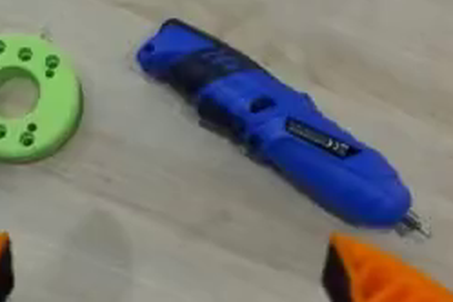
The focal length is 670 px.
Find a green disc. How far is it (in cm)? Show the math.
Pixel: (8, 57)
Edges: (13, 35), (13, 161)
Size in the image = 161 - 35 = 126 px
True size ~ 9.0 cm
Depth = focal length * true size / size in the image = 670 * 9.0 / 126 = 47.9 cm
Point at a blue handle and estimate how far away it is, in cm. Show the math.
Pixel: (251, 106)
Edges: (153, 38), (406, 215)
Size in the image = sqrt((406 - 153)**2 + (215 - 38)**2) = 309 px
True size ~ 20.4 cm
Depth = focal length * true size / size in the image = 670 * 20.4 / 309 = 44.2 cm
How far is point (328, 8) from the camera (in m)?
0.50
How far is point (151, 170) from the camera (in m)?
0.47
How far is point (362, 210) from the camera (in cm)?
43.0
